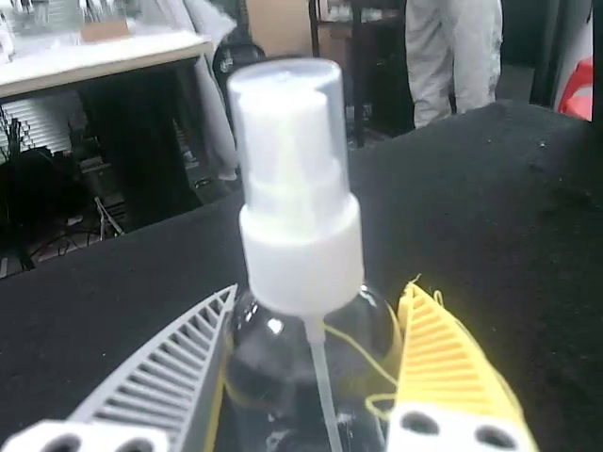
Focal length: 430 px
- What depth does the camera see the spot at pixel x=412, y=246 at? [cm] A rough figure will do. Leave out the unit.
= 25
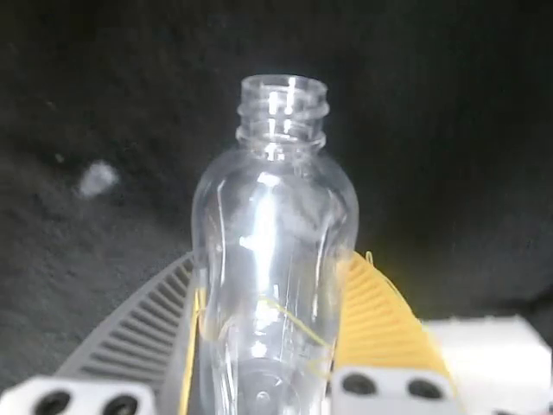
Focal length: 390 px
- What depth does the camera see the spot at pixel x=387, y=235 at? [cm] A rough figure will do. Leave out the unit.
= 14
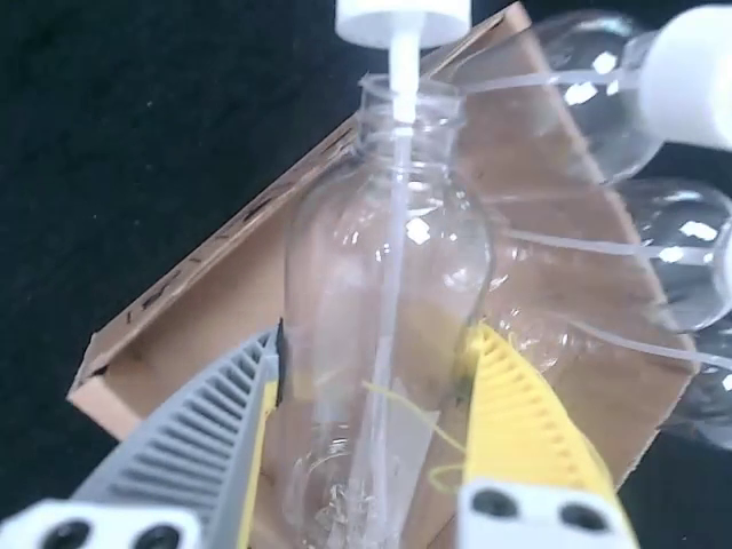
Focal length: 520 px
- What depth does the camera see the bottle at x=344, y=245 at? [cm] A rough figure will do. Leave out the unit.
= 10
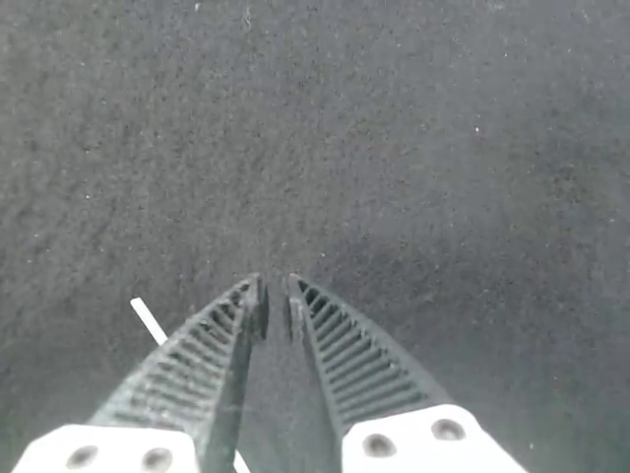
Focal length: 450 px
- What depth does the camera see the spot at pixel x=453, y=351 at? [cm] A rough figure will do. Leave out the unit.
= 16
